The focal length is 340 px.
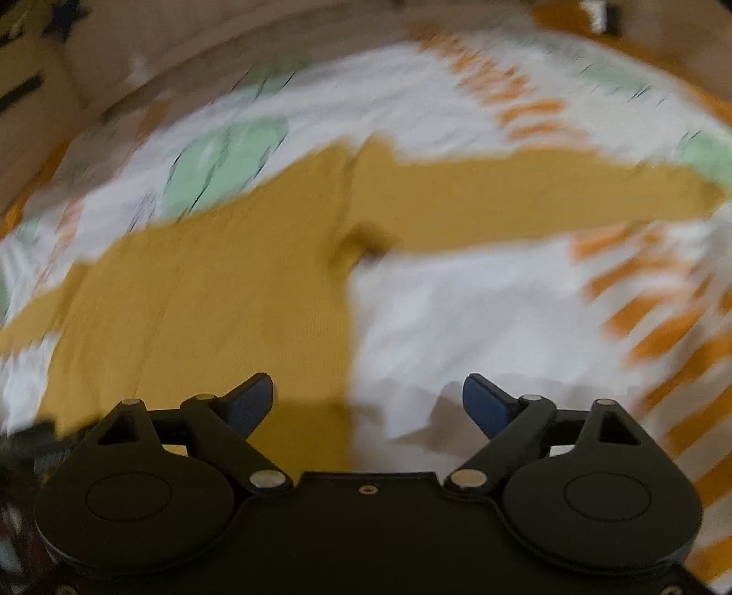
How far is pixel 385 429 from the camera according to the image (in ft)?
0.50

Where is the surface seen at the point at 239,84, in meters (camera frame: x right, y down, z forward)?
(-0.344, -0.566, 0.719)

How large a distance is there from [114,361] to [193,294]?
99 mm

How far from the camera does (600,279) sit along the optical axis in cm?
16.5

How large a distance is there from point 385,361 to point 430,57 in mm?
528

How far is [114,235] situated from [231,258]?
32.5cm

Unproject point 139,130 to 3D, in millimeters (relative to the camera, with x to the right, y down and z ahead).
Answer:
(-693, -511, 759)

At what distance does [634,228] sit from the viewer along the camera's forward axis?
173mm

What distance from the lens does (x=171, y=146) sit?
0.60 meters

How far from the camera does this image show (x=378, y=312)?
197 millimetres

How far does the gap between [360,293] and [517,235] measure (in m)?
0.11

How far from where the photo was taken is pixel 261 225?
279mm

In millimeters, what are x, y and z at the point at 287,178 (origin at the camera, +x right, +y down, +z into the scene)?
(-81, -120, 315)

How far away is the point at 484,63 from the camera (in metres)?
0.41

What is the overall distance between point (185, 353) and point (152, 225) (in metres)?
0.24

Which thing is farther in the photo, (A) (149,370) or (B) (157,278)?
(B) (157,278)

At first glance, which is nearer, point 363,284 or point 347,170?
point 363,284

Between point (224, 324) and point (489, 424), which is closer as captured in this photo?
point (489, 424)

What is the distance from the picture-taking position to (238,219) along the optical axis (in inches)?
11.83

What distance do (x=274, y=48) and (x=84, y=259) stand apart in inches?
34.43

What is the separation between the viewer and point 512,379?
0.494ft

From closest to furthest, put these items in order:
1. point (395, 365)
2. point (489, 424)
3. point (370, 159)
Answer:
point (489, 424) < point (395, 365) < point (370, 159)

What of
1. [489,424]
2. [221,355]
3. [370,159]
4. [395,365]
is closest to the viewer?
[489,424]
